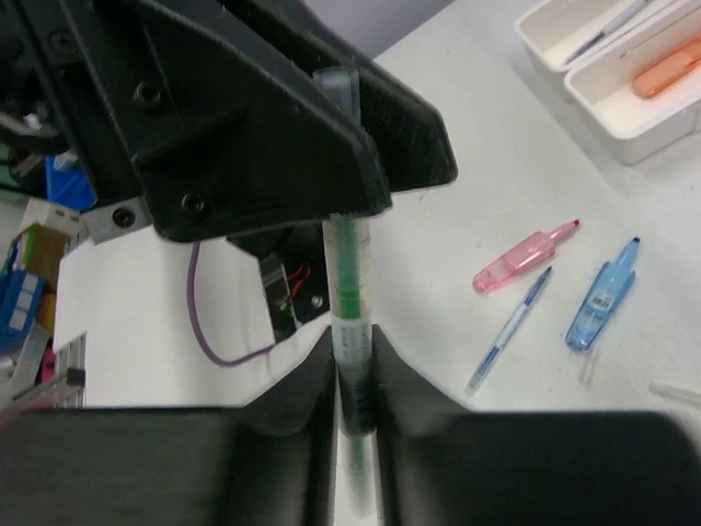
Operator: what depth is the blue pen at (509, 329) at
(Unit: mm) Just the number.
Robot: 405
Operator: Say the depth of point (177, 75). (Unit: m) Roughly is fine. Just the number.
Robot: 0.10
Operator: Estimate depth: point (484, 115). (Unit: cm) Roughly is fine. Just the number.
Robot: 51
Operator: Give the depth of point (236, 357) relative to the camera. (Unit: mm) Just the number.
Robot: 563
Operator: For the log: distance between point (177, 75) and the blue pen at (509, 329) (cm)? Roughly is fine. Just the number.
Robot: 37
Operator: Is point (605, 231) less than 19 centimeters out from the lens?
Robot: No.
